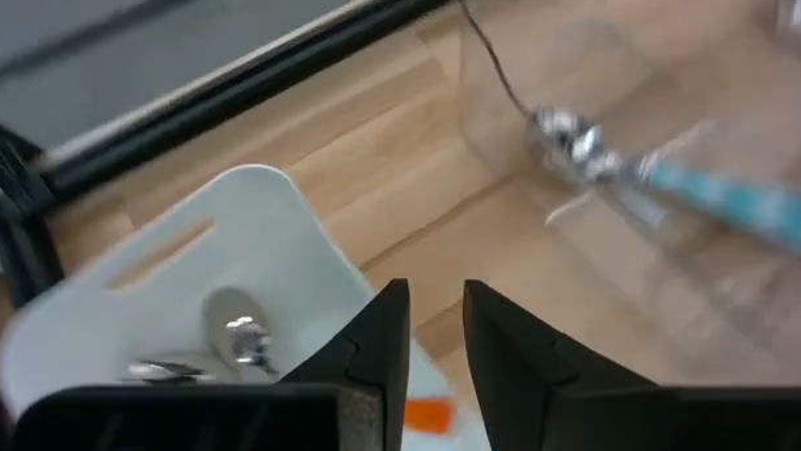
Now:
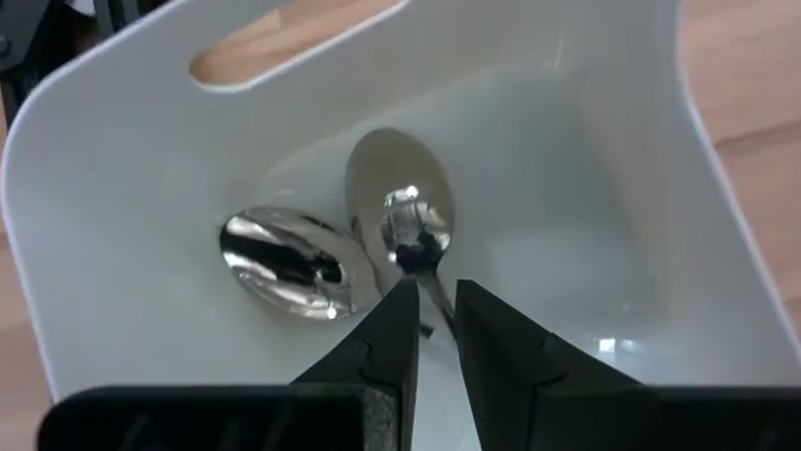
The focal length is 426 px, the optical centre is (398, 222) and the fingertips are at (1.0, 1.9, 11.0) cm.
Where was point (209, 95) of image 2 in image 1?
[117, 295]
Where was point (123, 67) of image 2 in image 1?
[76, 295]
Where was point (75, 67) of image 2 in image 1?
[51, 302]
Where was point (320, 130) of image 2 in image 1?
[183, 299]
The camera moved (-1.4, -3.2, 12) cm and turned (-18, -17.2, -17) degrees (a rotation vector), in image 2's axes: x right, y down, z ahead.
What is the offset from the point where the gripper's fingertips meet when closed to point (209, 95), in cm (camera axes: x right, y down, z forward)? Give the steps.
Same point in image 1: (117, 295)
Lens distortion: small
With the camera's turn undone = (117, 295) rotated by (18, 17.2, 17) degrees = (280, 102)
Parallax in x = 280 - 209 = 71 px
Pixels from centre = 280 - 398 = -118 px
Depth = (focal length × move right - pixels from centre × move ahead) / parallax = (426 × (-1.4) - (-118) × 12) / 71 = (-596.4 - (-1416)) / 71 = 819.6 / 71 = 11.5 cm
Right of the camera = (x - centre x) × depth / focal length = (209 - 398) × 11.5 / 426 = -5.1 cm
Down from the camera = (y - centre y) × depth / focal length = (95 - 222) × 11.5 / 426 = -3.4 cm
From the fingertips = (right, down, depth) - fingertips = (-5.1, -3.4, 11.5) - (1.0, 1.9, 11.0) = (-6.1, -5.3, 0.5) cm
Would closing now pinch that exact spot? no
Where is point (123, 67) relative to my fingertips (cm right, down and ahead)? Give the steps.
Same point in image 1: (76, 295)
Lens distortion: small
With the camera's turn undone = (76, 295) rotated by (18, 17.2, 17) degrees = (250, 92)
Parallax in x = 250 - 123 = 127 px
Pixels from centre = 250 - 398 = -148 px
Depth = (focal length × move right - pixels from centre × move ahead) / parallax = (426 × (-1.4) - (-148) × 12) / 127 = (-596.4 - (-1776)) / 127 = 1179.6 / 127 = 9.3 cm
Right of the camera = (x - centre x) × depth / focal length = (123 - 398) × 9.3 / 426 = -6.0 cm
Down from the camera = (y - centre y) × depth / focal length = (67 - 222) × 9.3 / 426 = -3.4 cm
From the fingertips = (right, down, depth) - fingertips = (-6.0, -3.4, 9.3) - (1.0, 1.9, 11.0) = (-7.0, -5.3, -1.7) cm
Would closing now pinch that exact spot? no
